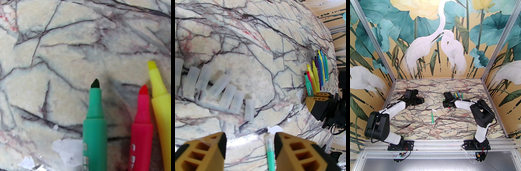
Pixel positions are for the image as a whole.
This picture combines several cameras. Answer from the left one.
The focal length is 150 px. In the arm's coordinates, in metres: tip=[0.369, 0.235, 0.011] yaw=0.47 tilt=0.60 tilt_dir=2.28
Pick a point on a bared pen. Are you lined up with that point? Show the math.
Bared pen: pixel (95, 112)
Going straight down, the gripper lands at: (98, 167)
Gap right in the picture ≈ 0.000 m
Gap up in the picture ≈ 0.038 m
Picture right, in the arm's axes = (cos(yaw), sin(yaw)) = (cos(0.47), sin(0.47)) = (0.892, 0.453)
Picture up, in the arm's axes = (-sin(yaw), cos(yaw)) = (-0.453, 0.892)
Move = gap right × picture right + gap up × picture up = 0.000 × (0.892, 0.453) + 0.038 × (-0.453, 0.892) = (-0.017, 0.034) m
New position = tip + move = (0.369, 0.235) + (-0.017, 0.034) = (0.352, 0.269) m
Distance to move = √((-0.017)² + 0.034²) = 0.038 m
Lined up (within 0.02 m)? 0.038 ≥ 0.02, so no
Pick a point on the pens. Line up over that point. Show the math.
Pens: pixel (166, 124)
Going straight down, the gripper lands at: (98, 167)
Gap right in the picture ≈ 0.045 m
Gap up in the picture ≈ 0.030 m
Picture right, in the arm's axes = (cos(yaw), sin(yaw)) = (cos(0.47), sin(0.47)) = (0.892, 0.453)
Picture up, in the arm's axes = (-sin(yaw), cos(yaw)) = (-0.453, 0.892)
Move = gap right × picture right + gap up × picture up = 0.045 × (0.892, 0.453) + 0.030 × (-0.453, 0.892) = (0.027, 0.047) m
New position = tip + move = (0.369, 0.235) + (0.027, 0.047) = (0.396, 0.282) m
Distance to move = √(0.027² + 0.047²) = 0.054 m
Lined up before the move (within 0.02 m)? 0.054 ≥ 0.02, so no
